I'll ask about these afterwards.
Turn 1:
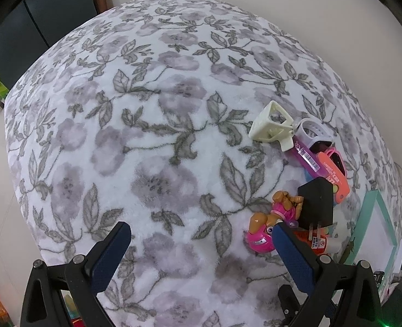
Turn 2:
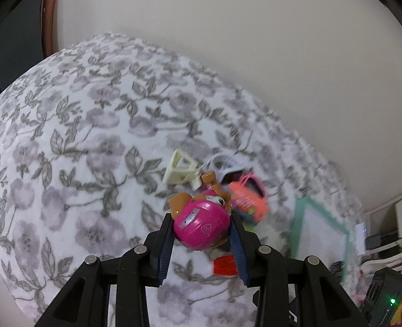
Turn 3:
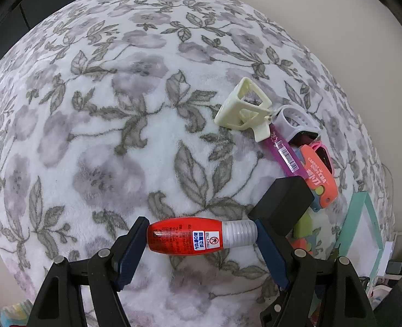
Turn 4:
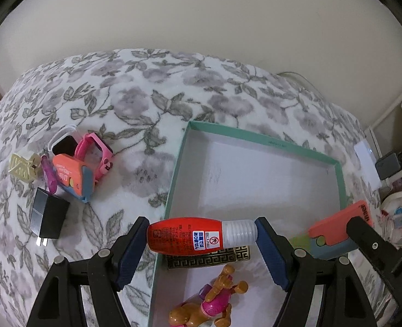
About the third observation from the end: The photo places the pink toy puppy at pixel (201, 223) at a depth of 97mm.
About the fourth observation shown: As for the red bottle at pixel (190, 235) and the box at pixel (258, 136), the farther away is the box.
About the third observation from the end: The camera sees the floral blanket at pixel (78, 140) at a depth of 219mm.
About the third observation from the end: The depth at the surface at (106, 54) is 355mm.
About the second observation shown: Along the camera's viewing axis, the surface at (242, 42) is 379mm out.
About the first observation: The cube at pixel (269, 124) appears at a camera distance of 159mm.
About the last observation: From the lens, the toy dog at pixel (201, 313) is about 98mm away.
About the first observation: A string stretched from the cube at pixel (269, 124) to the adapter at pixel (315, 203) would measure 98mm.
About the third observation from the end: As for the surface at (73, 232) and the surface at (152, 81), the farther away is the surface at (152, 81).
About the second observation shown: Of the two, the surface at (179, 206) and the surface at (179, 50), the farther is the surface at (179, 50).
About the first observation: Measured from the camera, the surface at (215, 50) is 247mm away.
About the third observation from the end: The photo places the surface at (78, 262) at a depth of 142mm.
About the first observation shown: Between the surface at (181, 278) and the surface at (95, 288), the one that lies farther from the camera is the surface at (181, 278).
